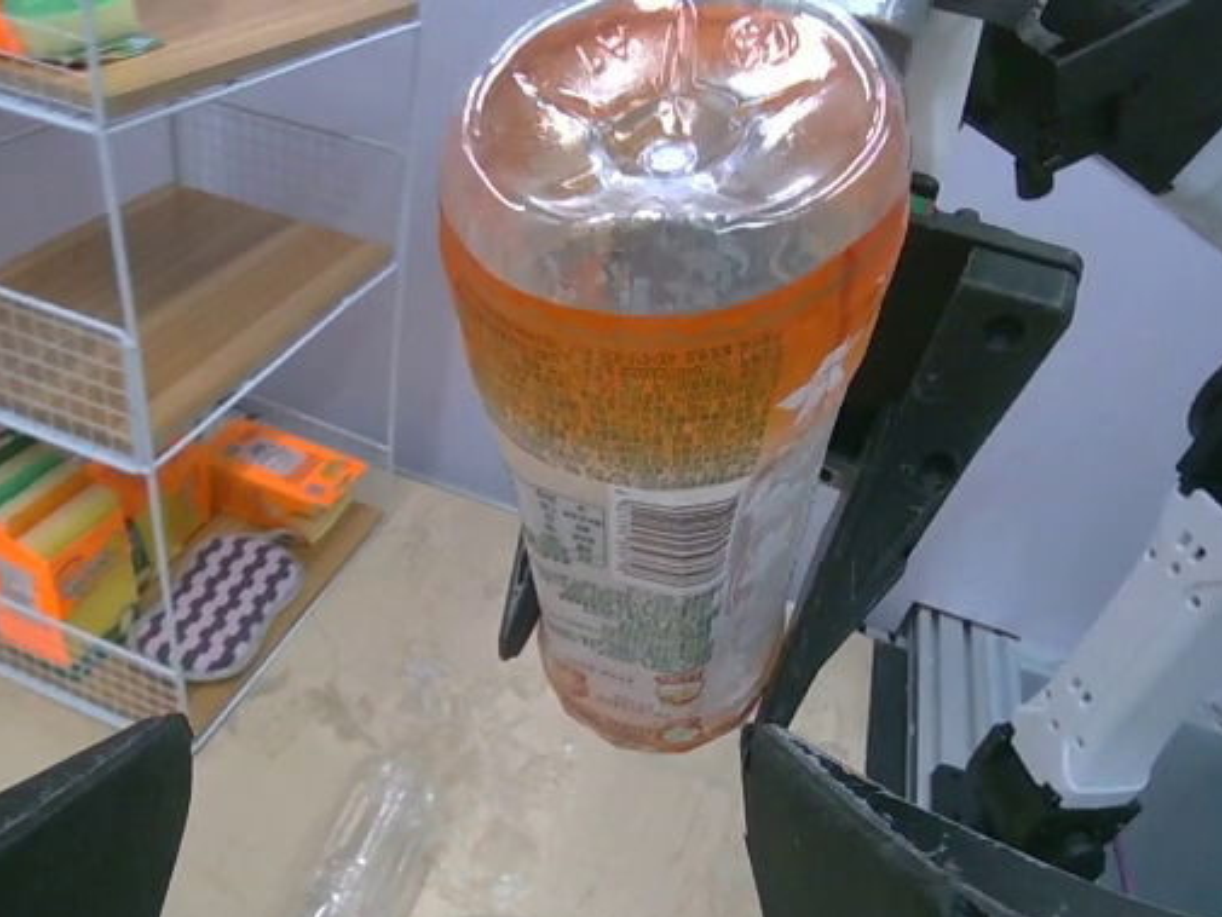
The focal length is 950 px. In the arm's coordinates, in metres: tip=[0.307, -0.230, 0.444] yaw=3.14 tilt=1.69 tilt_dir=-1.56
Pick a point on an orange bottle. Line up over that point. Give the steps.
Orange bottle: at (673, 182)
Where the gripper would land: below the picture
Error right in the picture ≈ 0.017 m
Error up in the picture ≈ 0.021 m
Picture right, in the arm's axes = (cos(yaw), sin(yaw)) = (cos(3.14), sin(3.14)) = (-1.000, 0.002)
Picture up, in the arm's axes = (-sin(yaw), cos(yaw)) = (-0.002, -1.000)
Move = error right · picture right + error up · picture up = 0.017 · (-1.000, 0.002) + 0.021 · (-0.002, -1.000) = (-0.017, -0.021) m
New position = tip + move = (0.307, -0.230) + (-0.017, -0.021) = (0.290, -0.251) m
Distance to move = √((-0.017)² + (-0.021)²) = 0.027 m
Lined up before moving (within 0.02 m)? 0.027 ≥ 0.02, so no
